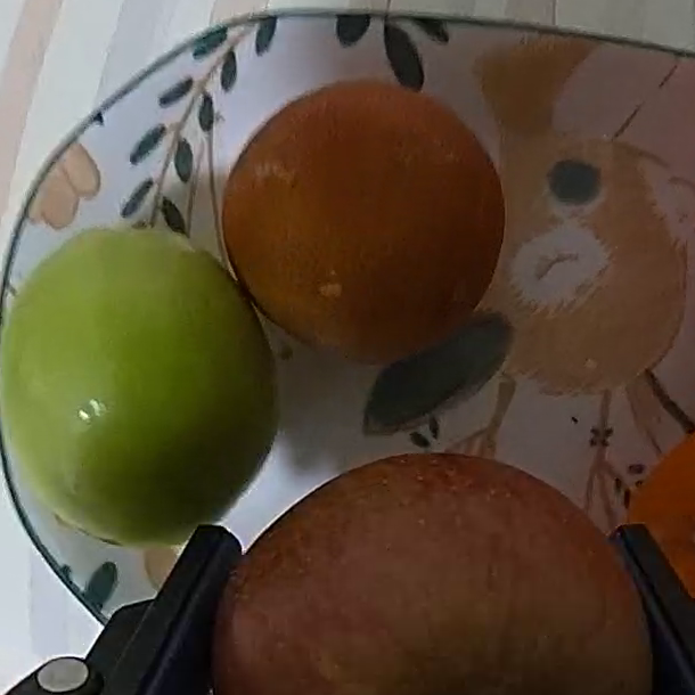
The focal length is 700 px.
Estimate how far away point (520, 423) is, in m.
0.163
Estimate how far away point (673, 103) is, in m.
0.158
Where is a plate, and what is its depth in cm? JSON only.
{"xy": [300, 58], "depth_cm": 14.8}
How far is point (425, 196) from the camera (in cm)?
11.7
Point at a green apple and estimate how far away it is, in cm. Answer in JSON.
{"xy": [135, 383], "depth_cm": 10.7}
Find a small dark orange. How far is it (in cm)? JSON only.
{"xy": [362, 218], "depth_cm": 11.3}
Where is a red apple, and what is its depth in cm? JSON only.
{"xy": [431, 673], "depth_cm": 7.3}
